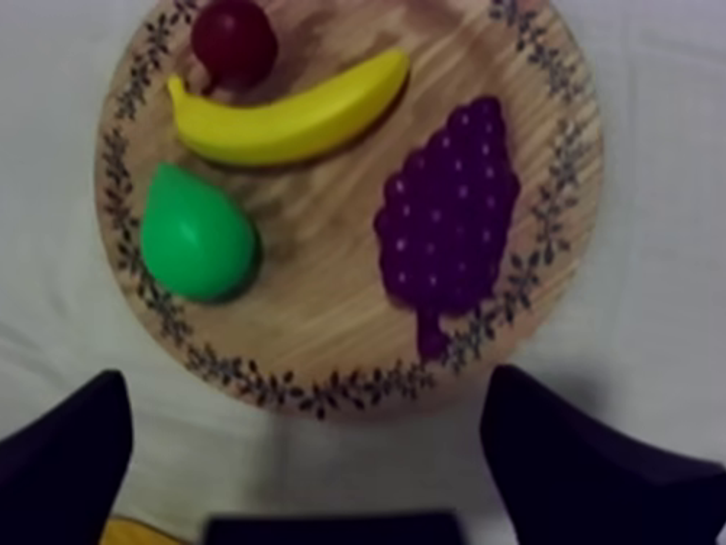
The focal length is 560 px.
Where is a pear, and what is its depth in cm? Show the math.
Pixel: (197, 229)
Opposite edges: (143, 217), (252, 261)
Apparent size = √((252 - 143)² + (261 - 217)²) = 118 px
True size ≈ 6.7 cm
Depth = focal length × true size / apparent size = 560 × 6.7 / 118 = 31.8 cm
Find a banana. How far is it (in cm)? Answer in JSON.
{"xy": [278, 134], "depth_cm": 30.1}
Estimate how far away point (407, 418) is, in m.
0.319
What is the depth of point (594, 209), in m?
0.269
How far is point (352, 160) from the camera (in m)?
0.327
